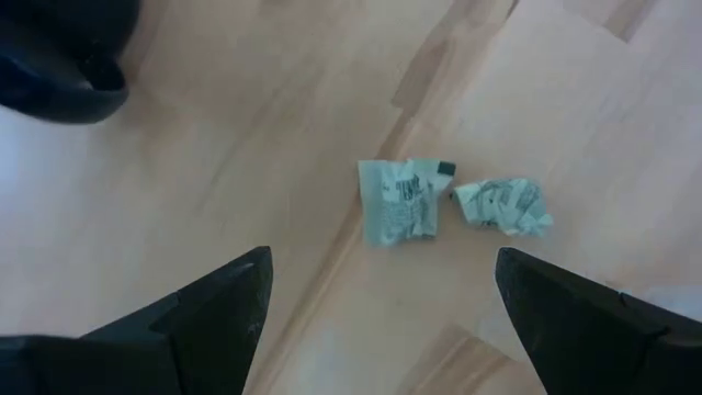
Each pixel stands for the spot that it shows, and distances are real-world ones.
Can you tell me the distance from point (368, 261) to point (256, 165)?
6.6 cm

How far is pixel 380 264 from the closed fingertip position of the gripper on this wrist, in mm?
53

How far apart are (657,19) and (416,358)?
18.2cm

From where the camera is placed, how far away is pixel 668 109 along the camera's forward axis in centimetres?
15.3

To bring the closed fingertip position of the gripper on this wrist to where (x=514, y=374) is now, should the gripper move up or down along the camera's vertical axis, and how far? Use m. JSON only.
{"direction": "down", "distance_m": 0.060}

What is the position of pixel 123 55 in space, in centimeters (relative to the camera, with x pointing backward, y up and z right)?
(-15.5, 6.4, -10.2)

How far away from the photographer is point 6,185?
15.9 centimetres

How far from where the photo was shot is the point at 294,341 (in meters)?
0.164

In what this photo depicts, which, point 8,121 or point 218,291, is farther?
point 8,121

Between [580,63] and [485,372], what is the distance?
144mm

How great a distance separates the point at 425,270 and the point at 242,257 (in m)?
0.091

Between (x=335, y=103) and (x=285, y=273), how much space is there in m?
0.080

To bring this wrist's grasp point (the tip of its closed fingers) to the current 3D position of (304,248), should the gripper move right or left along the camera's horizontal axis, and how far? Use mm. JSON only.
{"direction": "left", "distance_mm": 33}

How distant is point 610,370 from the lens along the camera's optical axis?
6.6 centimetres

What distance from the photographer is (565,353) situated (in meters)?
0.077

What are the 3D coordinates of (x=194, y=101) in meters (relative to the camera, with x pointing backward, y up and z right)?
(-0.158, 0.044, -0.071)

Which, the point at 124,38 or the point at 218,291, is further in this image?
the point at 124,38

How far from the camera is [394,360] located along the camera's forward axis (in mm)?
164

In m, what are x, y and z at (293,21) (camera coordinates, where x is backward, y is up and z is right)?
(-0.154, 0.078, -0.027)

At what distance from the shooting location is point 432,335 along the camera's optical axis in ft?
0.533

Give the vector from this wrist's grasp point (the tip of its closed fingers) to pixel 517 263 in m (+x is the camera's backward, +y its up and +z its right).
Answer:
(0.015, 0.002, 0.034)

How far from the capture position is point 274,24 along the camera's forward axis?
0.507 feet

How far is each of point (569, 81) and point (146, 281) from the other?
0.210 m

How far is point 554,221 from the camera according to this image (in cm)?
15.7

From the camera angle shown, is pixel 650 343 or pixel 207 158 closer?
pixel 650 343
